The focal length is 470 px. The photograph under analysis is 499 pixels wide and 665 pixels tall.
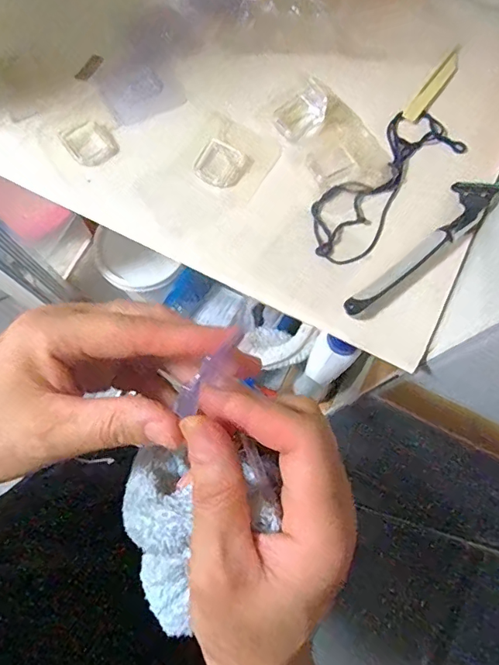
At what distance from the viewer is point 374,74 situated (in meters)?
0.34

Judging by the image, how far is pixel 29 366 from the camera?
0.21 metres

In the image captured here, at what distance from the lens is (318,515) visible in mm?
184

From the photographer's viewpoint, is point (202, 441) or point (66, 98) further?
point (66, 98)

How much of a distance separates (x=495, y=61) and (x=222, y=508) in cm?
36.3

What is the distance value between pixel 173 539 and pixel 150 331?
0.304 ft

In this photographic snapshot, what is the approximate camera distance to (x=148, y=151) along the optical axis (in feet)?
1.08

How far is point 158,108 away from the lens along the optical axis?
0.34m

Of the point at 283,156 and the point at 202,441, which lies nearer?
the point at 202,441

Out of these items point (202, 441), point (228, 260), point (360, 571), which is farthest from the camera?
point (360, 571)

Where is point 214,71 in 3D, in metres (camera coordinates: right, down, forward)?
(-0.025, -0.187, 0.338)

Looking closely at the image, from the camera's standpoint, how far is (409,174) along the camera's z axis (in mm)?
322

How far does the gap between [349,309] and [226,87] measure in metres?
0.18

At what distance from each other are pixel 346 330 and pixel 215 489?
14.7 centimetres

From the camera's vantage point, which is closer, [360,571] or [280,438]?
[280,438]

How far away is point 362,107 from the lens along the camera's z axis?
1.096ft

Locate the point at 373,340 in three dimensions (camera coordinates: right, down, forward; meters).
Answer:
(0.077, 0.005, 0.291)

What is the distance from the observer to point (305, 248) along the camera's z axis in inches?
12.21

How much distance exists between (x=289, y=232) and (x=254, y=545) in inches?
7.81

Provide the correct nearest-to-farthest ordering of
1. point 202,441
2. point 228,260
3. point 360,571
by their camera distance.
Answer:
point 202,441 < point 228,260 < point 360,571

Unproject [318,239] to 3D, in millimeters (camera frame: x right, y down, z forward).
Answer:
(46, -61, 310)

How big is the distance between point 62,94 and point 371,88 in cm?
22.3

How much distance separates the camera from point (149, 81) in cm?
34.3
